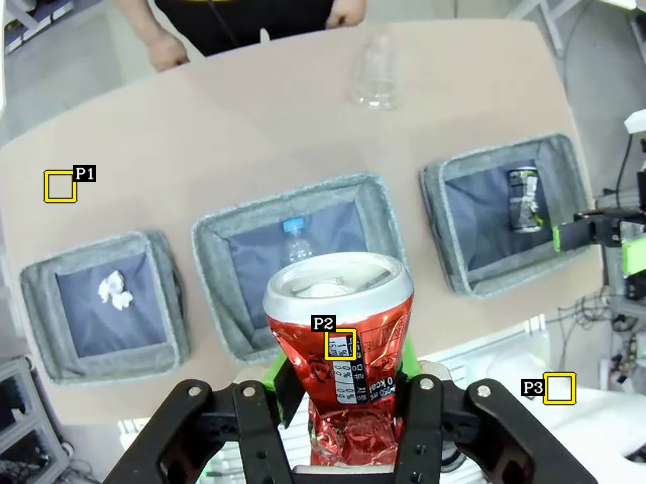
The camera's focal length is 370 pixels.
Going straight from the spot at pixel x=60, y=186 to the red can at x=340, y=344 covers 68.7 centimeters.
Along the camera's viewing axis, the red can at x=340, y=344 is 9.7 centimeters out.
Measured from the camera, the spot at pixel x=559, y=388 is 55.2 centimeters away.
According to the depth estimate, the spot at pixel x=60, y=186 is 54.5 centimeters from the camera.
